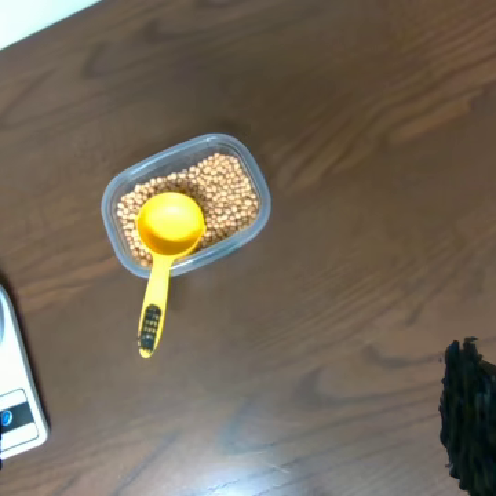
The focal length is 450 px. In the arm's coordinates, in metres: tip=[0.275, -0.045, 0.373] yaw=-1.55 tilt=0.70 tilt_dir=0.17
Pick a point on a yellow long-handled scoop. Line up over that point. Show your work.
Yellow long-handled scoop: at (163, 241)
Going straight down, the gripper lands at: (250, 375)
Gap right in the picture ≈ -0.080 m
Gap up in the picture ≈ 0.126 m
Picture right, in the arm's axes = (cos(yaw), sin(yaw)) = (cos(-1.55), sin(-1.55)) = (0.021, -1.000)
Picture up, in the arm's axes = (-sin(yaw), cos(yaw)) = (1.000, 0.021)
Move = gap right * picture right + gap up * picture up = -0.080 * (0.021, -1.000) + 0.126 * (1.000, 0.021) = (0.124, 0.083) m
Target = tip + move = (0.275, -0.045) + (0.124, 0.083) = (0.399, 0.038) m
Length of the move = sqrt(0.124^2 + 0.083^2) = 0.149 m
Already lined up (within 0.02 m)? 0.149 >= 0.02, so no
